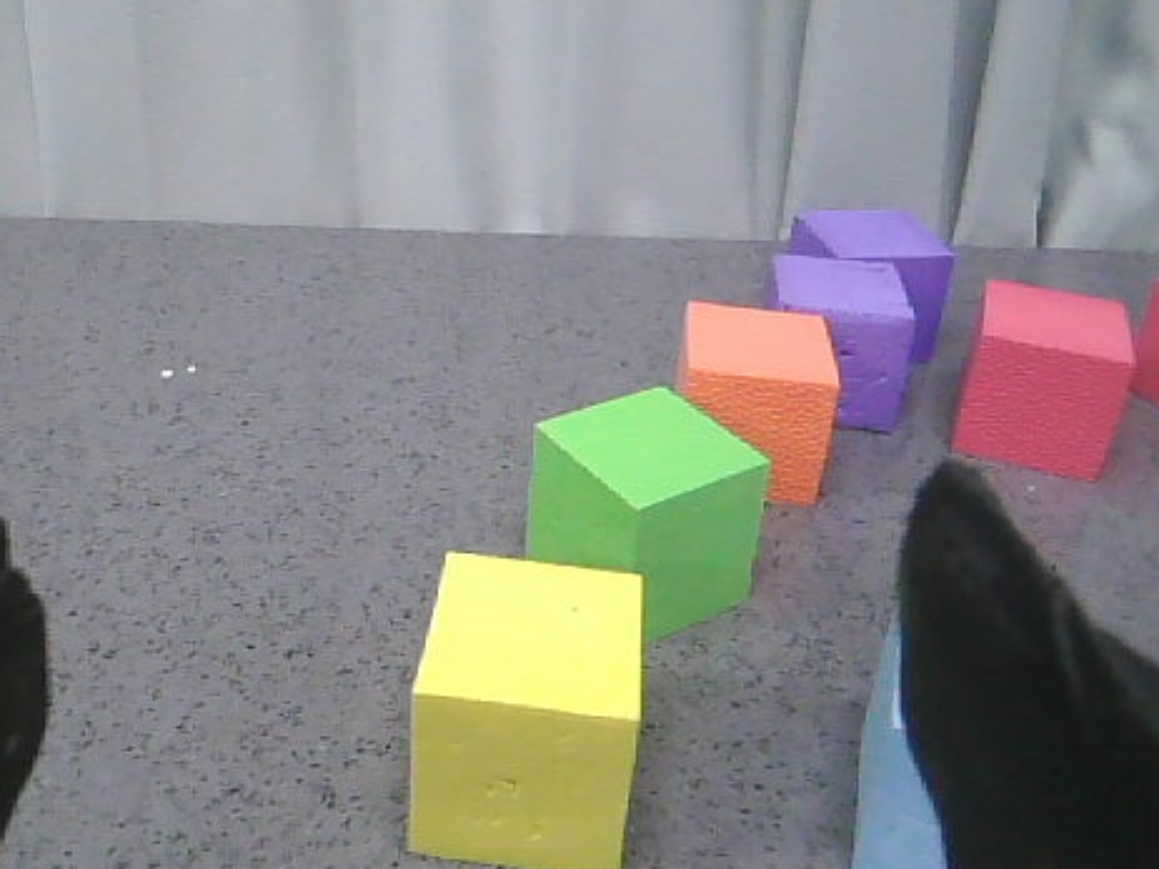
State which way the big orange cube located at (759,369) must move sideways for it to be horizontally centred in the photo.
left
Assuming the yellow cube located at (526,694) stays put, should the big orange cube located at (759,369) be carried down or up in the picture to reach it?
down
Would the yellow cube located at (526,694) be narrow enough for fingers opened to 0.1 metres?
yes
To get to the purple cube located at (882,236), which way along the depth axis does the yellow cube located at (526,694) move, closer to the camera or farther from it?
farther
